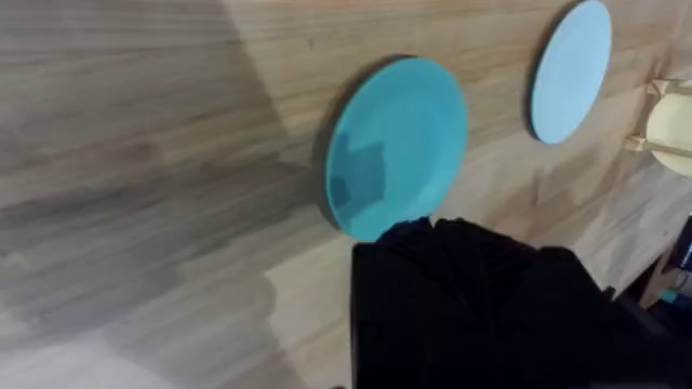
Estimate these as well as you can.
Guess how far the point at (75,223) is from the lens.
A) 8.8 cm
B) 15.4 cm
B
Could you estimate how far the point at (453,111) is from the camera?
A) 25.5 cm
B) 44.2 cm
A
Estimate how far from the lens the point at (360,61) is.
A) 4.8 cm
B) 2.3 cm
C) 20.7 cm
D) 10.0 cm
C
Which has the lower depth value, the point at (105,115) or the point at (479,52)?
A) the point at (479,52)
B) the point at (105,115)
B
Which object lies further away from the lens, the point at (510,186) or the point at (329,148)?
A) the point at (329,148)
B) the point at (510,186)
B
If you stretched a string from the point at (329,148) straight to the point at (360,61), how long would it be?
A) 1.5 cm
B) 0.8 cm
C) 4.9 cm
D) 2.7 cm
C
